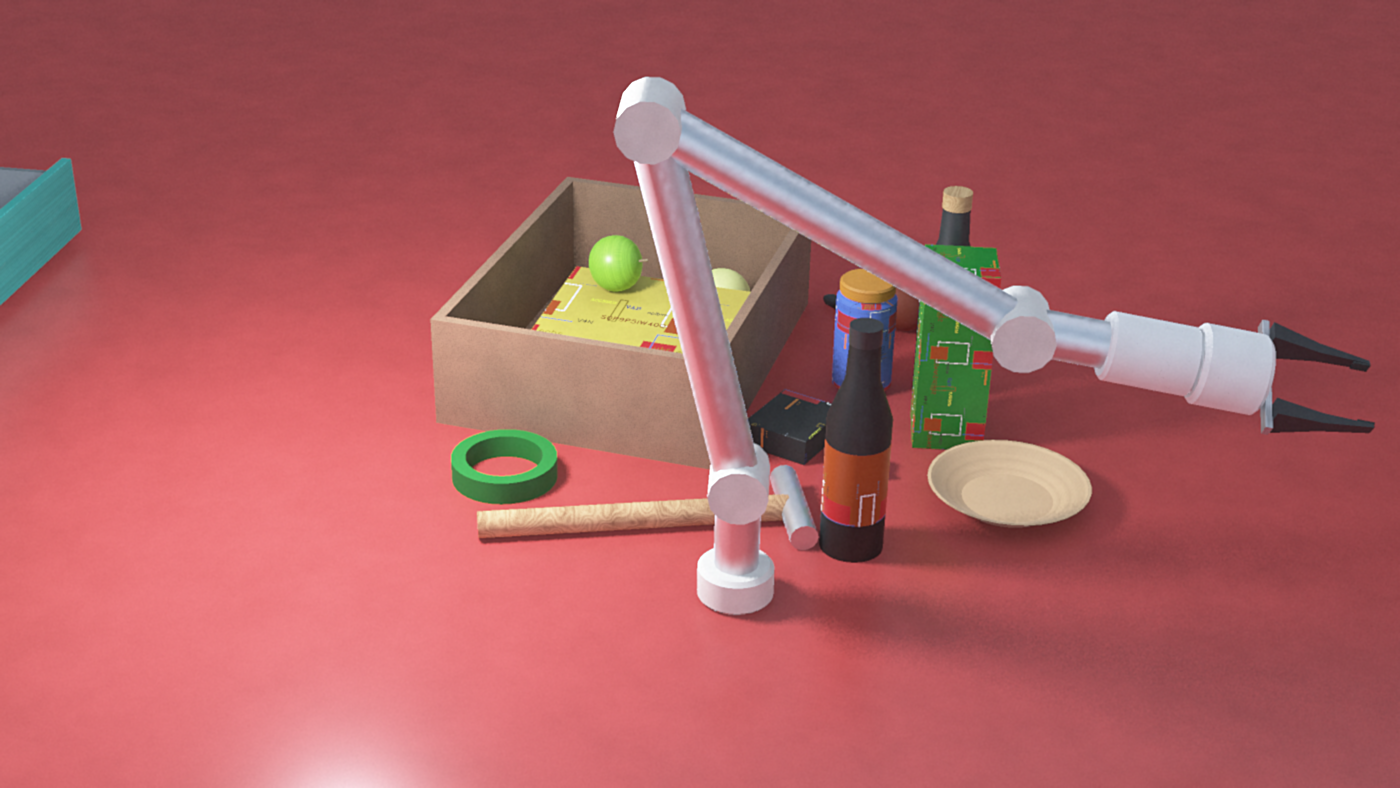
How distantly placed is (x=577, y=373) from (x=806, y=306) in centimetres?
42.6

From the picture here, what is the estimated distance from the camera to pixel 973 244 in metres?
2.36

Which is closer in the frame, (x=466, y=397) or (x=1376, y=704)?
(x=1376, y=704)

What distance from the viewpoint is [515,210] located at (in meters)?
2.42

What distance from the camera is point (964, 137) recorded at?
2.69 meters

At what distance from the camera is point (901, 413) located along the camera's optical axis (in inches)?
77.71

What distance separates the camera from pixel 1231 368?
59.26 inches

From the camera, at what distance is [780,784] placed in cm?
145.3

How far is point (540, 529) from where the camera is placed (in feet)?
5.71

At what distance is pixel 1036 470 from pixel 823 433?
216 mm

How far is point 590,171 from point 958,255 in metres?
0.82

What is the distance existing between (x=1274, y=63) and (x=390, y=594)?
76.43 inches

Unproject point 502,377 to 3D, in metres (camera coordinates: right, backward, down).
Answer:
(-0.200, -1.886, -0.017)

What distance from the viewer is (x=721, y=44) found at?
9.965 ft

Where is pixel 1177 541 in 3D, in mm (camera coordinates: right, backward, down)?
(453, -1768, 140)

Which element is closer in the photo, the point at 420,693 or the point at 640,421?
the point at 420,693
